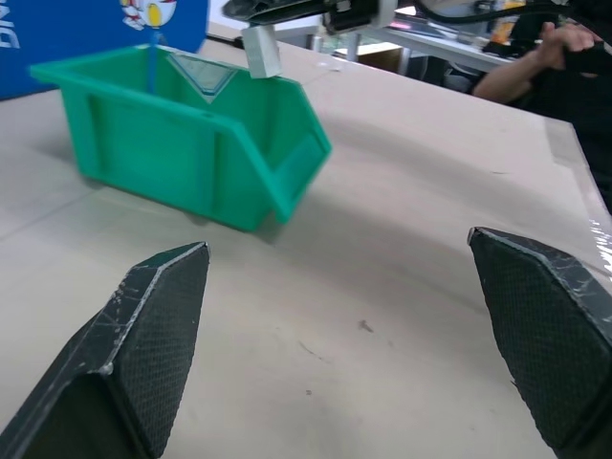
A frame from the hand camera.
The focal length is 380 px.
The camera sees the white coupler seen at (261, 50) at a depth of 264 millimeters.
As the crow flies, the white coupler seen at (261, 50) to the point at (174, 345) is 241 millimeters.
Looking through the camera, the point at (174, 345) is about 76 millimeters away.
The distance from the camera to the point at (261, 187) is 218 millimeters.
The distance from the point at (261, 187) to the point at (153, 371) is 160 millimeters.
